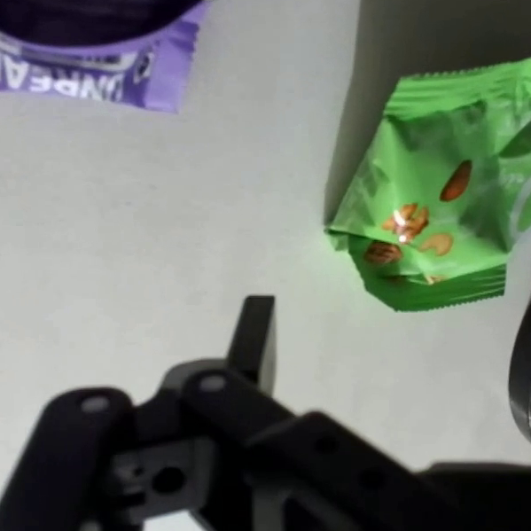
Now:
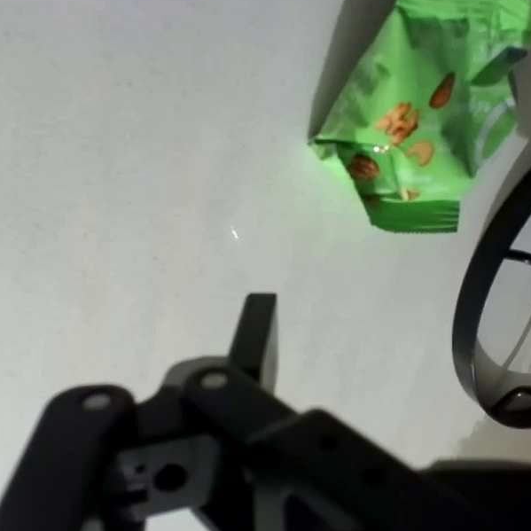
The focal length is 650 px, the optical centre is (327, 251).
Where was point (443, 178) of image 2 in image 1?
[471, 260]
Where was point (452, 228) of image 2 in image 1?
[497, 291]
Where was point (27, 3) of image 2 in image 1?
[15, 146]
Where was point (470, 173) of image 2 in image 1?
[504, 248]
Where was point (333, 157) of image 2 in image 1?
[346, 250]
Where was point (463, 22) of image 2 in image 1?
[477, 105]
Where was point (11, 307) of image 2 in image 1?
hidden
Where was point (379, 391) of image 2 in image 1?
[432, 450]
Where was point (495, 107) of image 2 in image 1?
out of view
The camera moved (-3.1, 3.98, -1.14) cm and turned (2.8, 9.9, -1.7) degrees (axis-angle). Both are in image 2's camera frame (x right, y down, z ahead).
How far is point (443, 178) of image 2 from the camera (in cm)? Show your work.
Match in image 1: (471, 260)
Lens distortion: small
With the camera's turn undone = (471, 260) rotated by (-2.8, -9.9, 1.7) degrees = (356, 294)
Parallax in y = 294 − 178 = 116 px
Pixels from centre = 294 − 251 = 43 px
Depth = (focal length × move down − pixels from centre × move ahead) / parallax = (650 × 3.98 − 43 × (-1.14)) / 116 = (2587 − (-49.02)) / 116 = 2636.02 / 116 = 22.7 cm
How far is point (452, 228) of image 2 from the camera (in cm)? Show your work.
Match in image 1: (497, 291)
Lens distortion: small
With the camera's turn undone = (497, 291) rotated by (-2.8, -9.9, 1.7) degrees = (380, 325)
Parallax in y = 325 − 228 = 97 px
Pixels from centre = 325 − 251 = 74 px
Depth = (focal length × move down − pixels from centre × move ahead) / parallax = (650 × 3.98 − 74 × (-1.14)) / 97 = (2587 − (-84.36)) / 97 = 2671.36 / 97 = 27.5 cm
